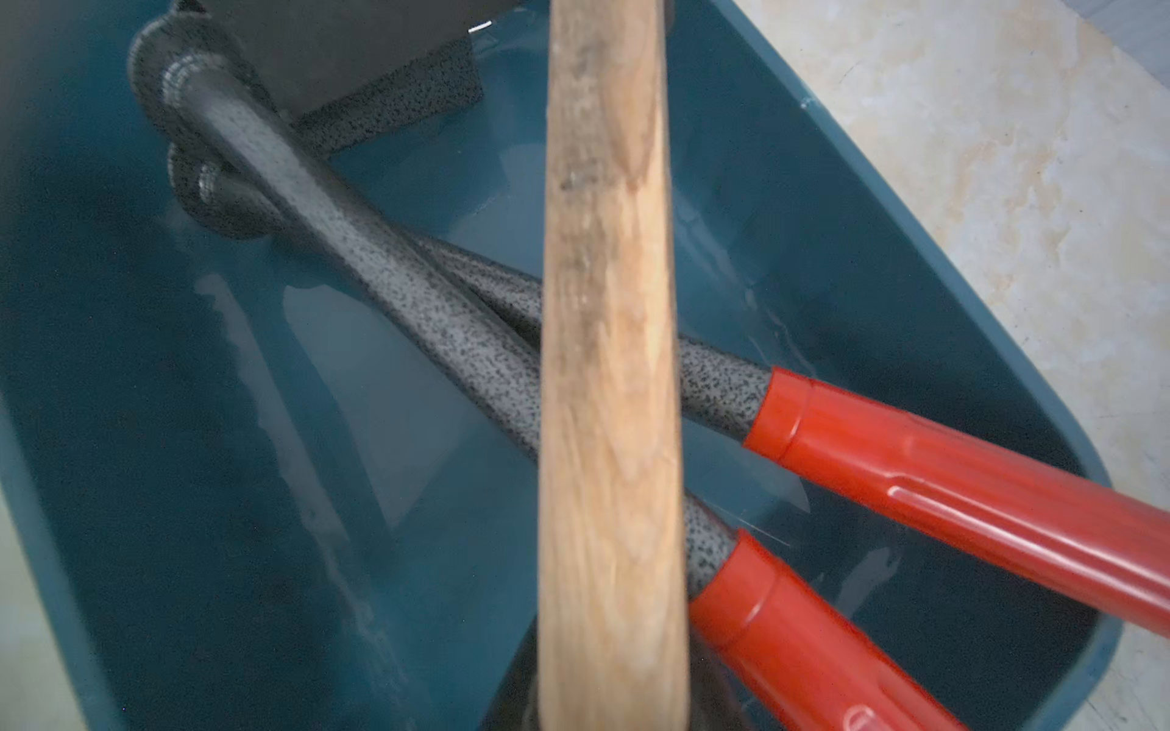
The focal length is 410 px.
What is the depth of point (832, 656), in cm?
7.9
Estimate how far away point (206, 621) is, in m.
0.123
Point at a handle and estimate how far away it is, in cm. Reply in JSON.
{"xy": [1009, 508], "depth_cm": 9.2}
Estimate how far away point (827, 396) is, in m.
0.108
